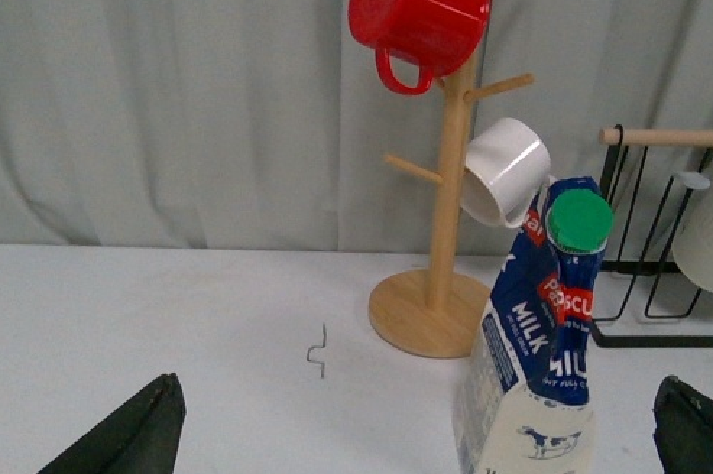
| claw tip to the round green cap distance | 211 mm. |
